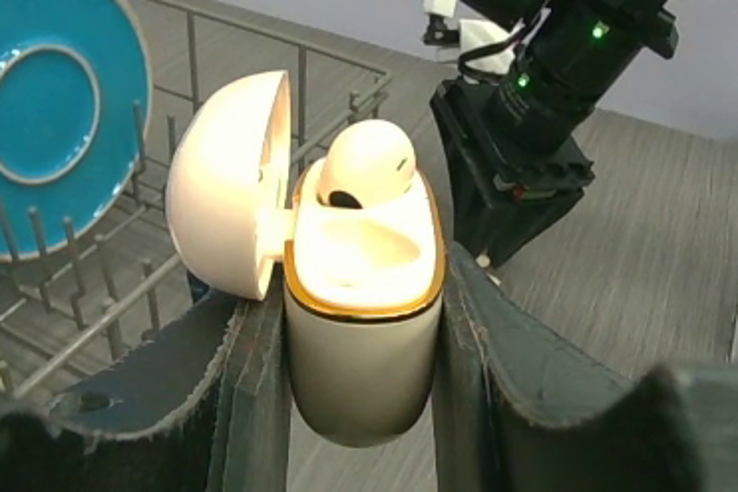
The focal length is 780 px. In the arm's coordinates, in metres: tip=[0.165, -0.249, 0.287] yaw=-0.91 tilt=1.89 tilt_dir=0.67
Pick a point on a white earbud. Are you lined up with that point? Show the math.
White earbud: at (370, 164)
Spot straight below the gripper: (362, 255)
Error right in the image ~ 0.000 m
Error up in the image ~ -0.011 m (as if seen from straight overhead; perspective puts the point's pixel above the landing spot)
Image right, in the arm's axes = (cos(yaw), sin(yaw)) = (cos(-0.91), sin(-0.91)) = (0.614, -0.790)
Image up, in the arm's axes = (-sin(yaw), cos(yaw)) = (0.790, 0.614)
Move = error right * image right + error up * image up = 0.000 * (0.614, -0.790) + (-0.011) * (0.790, 0.614) = (-0.009, -0.007) m
Target = tip + move = (0.165, -0.249) + (-0.009, -0.007) = (0.156, -0.256) m
Distance to move = sqrt((-0.009)**2 + (-0.007)**2) = 0.011 m
Lined up (within 0.02 m)? 0.011 < 0.02, so yes
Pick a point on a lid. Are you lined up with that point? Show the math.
Lid: at (229, 166)
Spot straight below the gripper: (362, 255)
Error right in the image ~ -0.018 m
Error up in the image ~ -0.034 m (as if seen from straight overhead; perspective puts the point's pixel above the landing spot)
Image right, in the arm's axes = (cos(yaw), sin(yaw)) = (cos(-0.91), sin(-0.91)) = (0.614, -0.790)
Image up, in the arm's axes = (-sin(yaw), cos(yaw)) = (0.790, 0.614)
Move = error right * image right + error up * image up = -0.018 * (0.614, -0.790) + (-0.034) * (0.790, 0.614) = (-0.038, -0.007) m
Target = tip + move = (0.165, -0.249) + (-0.038, -0.007) = (0.127, -0.256) m
Distance to move = sqrt((-0.038)**2 + (-0.007)**2) = 0.039 m
Lined up (within 0.02 m)? 0.039 >= 0.02, so no
